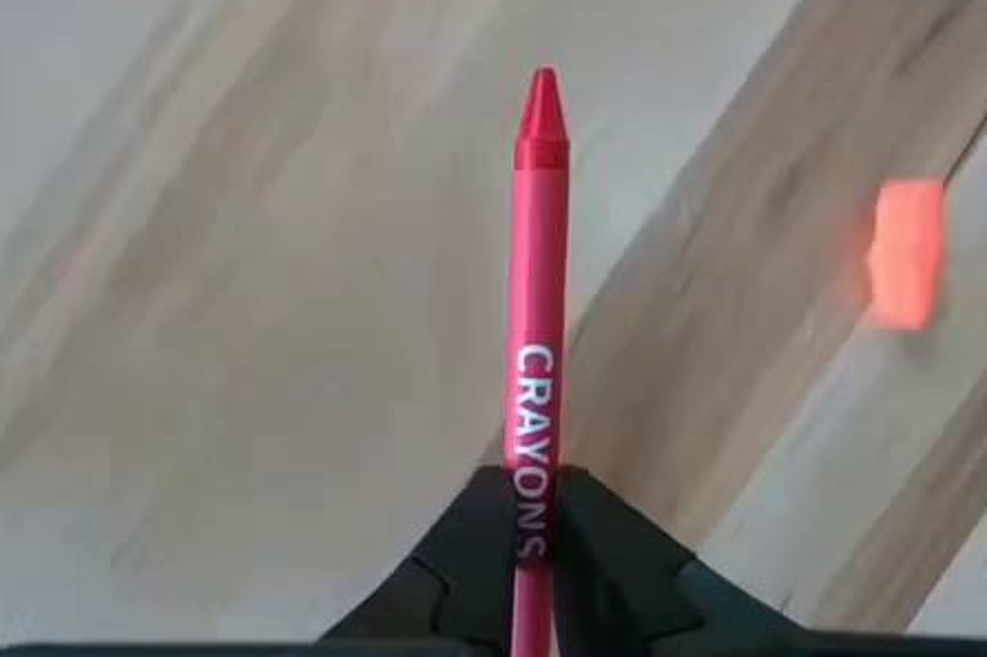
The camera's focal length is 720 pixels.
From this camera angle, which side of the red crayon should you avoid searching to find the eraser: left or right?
left
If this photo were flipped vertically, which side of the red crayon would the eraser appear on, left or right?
right
